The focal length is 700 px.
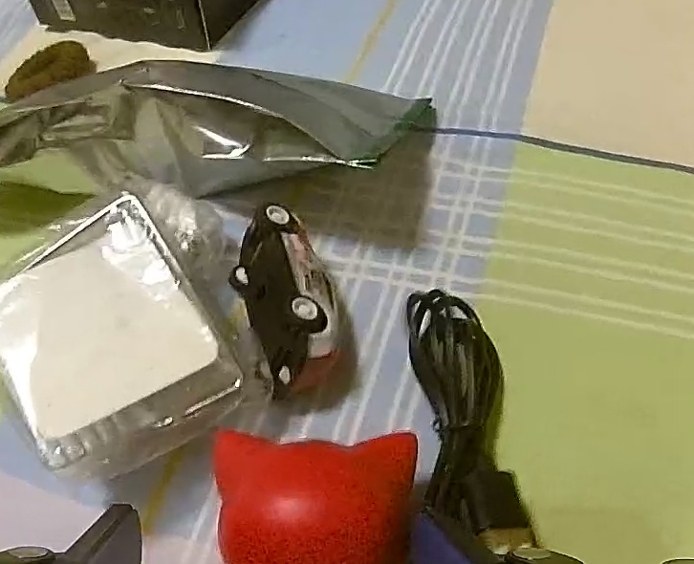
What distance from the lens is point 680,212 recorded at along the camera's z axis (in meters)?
0.24

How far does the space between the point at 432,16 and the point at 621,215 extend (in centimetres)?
14.0

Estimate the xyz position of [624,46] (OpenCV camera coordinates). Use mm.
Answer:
(126, -108, 296)

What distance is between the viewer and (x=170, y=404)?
0.18 m

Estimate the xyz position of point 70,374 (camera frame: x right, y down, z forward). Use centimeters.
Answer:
(-7.4, 2.4, 18.1)

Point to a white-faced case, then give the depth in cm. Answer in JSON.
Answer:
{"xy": [106, 340], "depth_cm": 18.8}

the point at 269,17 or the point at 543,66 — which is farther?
the point at 269,17

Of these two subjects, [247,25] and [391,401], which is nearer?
[391,401]

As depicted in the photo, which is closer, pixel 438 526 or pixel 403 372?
pixel 438 526

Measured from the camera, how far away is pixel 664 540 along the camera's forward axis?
0.573ft

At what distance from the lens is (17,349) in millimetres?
182

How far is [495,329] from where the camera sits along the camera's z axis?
0.22m

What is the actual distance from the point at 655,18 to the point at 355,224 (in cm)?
18.8

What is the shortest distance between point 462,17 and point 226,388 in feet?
0.72

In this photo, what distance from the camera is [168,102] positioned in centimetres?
23.1

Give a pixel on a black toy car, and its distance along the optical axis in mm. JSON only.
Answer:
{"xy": [292, 302], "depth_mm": 204}

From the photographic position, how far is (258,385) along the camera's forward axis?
19.6 centimetres

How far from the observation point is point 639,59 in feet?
0.95

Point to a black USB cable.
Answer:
[455, 379]

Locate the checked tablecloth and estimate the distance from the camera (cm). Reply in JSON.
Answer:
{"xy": [613, 302], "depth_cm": 22.3}

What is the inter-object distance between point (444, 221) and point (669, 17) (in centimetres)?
17.3
